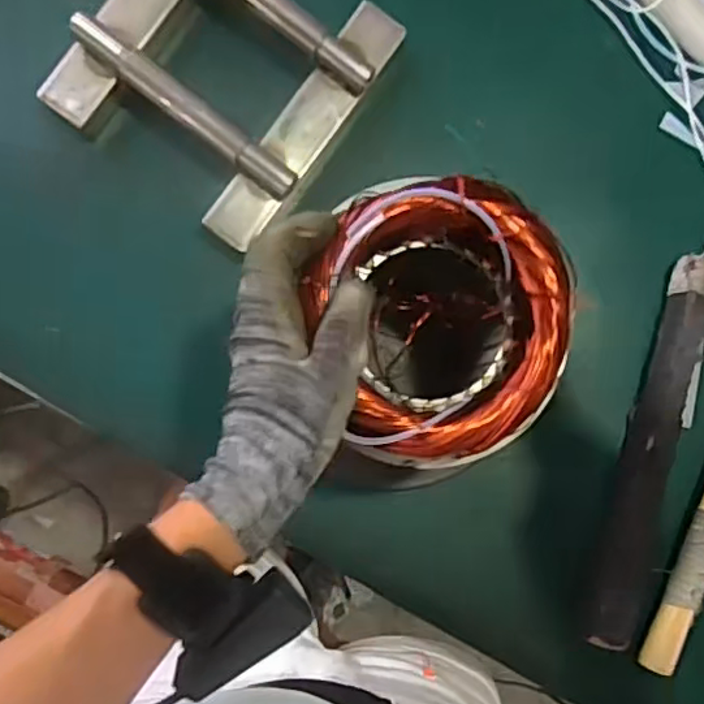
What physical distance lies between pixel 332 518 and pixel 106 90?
0.349 metres

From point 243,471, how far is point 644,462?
339 mm

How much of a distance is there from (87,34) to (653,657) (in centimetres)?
59.4

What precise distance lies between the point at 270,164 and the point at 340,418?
251mm

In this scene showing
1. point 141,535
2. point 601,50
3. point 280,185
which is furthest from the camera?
point 601,50

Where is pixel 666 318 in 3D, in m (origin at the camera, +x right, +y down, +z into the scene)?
(0.235, -0.022, 0.560)

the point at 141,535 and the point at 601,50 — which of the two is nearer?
the point at 141,535

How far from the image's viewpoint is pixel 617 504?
21.45 inches

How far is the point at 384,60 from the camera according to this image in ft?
1.826

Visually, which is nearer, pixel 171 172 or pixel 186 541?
pixel 186 541

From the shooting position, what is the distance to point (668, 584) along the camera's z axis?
542 mm

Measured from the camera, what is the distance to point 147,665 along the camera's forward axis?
1.017ft

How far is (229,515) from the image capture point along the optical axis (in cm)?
31.3

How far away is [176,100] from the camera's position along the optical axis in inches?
20.85

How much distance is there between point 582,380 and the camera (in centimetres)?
57.2

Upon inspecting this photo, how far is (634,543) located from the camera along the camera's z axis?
0.534 metres

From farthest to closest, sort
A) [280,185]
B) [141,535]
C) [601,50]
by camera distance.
[601,50] > [280,185] > [141,535]

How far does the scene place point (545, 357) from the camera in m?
0.374

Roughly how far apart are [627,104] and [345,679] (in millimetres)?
470

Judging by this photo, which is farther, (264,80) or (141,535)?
(264,80)

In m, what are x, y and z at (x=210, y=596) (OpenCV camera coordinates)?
(-0.062, 0.108, 0.315)

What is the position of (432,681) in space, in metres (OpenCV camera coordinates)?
(0.064, 0.264, 0.566)

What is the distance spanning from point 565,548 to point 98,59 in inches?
19.04
